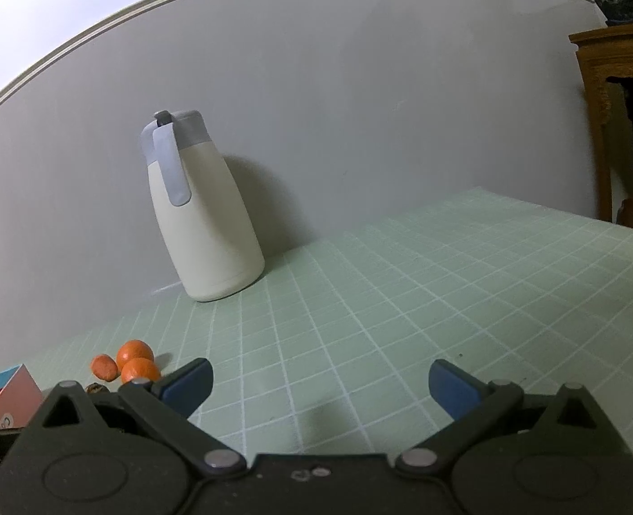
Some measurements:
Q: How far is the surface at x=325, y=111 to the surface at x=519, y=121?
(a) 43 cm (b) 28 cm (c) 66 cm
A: (a) 43 cm
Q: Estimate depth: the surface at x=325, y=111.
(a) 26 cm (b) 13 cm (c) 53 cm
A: (c) 53 cm
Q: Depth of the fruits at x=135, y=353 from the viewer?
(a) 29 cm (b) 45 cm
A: (a) 29 cm
